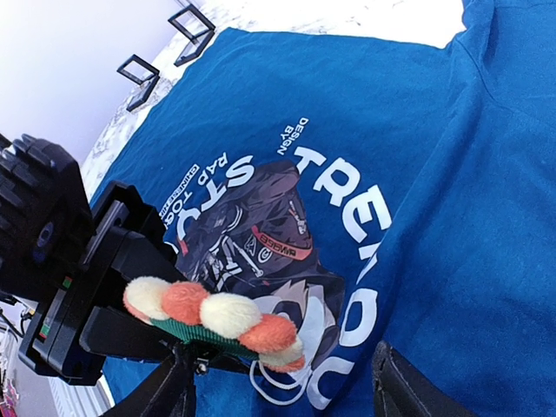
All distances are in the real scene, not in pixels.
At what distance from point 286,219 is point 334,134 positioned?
2.76 inches

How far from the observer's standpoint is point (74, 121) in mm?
582

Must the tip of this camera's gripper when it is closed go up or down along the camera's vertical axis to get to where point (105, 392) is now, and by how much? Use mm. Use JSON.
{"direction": "down", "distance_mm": 139}

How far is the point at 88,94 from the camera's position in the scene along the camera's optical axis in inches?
23.07

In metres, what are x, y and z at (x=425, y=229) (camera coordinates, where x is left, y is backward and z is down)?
(-0.075, -0.140, 0.012)

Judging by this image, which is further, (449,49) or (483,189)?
(449,49)

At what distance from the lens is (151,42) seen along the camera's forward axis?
25.90 inches

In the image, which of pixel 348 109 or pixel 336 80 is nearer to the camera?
pixel 348 109

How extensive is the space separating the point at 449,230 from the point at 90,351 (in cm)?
17.1

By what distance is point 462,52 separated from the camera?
14.9 cm

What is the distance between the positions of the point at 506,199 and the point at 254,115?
0.220 metres

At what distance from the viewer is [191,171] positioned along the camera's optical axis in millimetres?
285

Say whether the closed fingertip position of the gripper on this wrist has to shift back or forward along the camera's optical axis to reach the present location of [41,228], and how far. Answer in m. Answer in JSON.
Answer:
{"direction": "back", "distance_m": 0.040}

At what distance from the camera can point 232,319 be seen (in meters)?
0.077

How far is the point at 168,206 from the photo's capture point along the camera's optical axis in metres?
0.281

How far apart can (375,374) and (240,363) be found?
0.174ft

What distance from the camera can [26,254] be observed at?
50mm

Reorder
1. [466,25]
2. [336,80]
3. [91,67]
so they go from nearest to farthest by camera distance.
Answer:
1. [466,25]
2. [336,80]
3. [91,67]

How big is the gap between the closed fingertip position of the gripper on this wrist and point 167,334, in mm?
46

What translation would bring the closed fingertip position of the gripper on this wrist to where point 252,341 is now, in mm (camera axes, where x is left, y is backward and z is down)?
(9, 14, -14)

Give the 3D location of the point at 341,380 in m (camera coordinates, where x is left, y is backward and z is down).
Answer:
(-0.028, -0.114, 0.077)

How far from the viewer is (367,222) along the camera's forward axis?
16.2 centimetres

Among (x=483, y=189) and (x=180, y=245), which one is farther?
(x=180, y=245)

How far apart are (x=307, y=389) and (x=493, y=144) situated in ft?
0.529

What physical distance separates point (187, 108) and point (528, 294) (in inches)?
15.50

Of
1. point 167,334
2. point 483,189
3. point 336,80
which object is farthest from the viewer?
point 336,80

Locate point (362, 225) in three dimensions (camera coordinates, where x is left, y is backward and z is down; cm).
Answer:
(-4.7, -16.3, 1.0)
